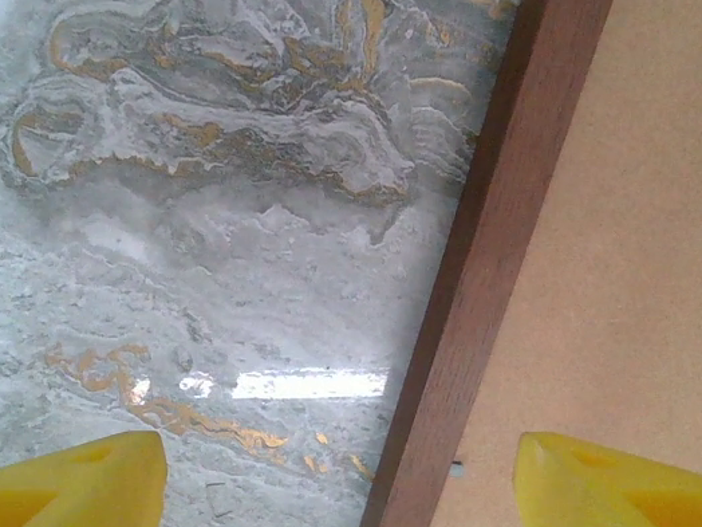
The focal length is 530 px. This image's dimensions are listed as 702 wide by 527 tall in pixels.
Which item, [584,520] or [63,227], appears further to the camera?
[63,227]

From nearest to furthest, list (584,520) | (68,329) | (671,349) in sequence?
(584,520), (68,329), (671,349)

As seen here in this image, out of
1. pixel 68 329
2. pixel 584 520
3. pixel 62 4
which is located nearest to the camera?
pixel 584 520

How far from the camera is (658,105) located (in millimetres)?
142

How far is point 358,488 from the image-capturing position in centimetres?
16.5

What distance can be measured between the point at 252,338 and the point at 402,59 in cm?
8.3

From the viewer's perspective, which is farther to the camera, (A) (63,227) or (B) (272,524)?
(B) (272,524)

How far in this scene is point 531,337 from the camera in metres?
0.157

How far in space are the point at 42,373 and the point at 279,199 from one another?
0.268 ft

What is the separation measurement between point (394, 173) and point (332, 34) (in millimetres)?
37

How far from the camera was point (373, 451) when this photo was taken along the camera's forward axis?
0.531 ft

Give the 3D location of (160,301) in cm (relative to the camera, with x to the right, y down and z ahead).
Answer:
(-5.1, 1.0, 14.0)

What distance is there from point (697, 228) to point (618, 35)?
61 mm

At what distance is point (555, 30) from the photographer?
0.120m

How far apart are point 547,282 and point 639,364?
44 millimetres

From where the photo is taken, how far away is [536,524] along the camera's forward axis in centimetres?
8.6

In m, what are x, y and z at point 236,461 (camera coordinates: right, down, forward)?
(-0.035, 0.060, 0.157)

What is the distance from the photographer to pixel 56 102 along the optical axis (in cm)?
12.3

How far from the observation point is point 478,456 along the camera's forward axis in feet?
0.546

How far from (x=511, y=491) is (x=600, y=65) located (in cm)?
13.1

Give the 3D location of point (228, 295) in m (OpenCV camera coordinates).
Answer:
(-0.033, 0.009, 0.142)

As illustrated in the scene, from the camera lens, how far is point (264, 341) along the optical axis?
14.7cm

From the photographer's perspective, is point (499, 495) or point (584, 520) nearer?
point (584, 520)
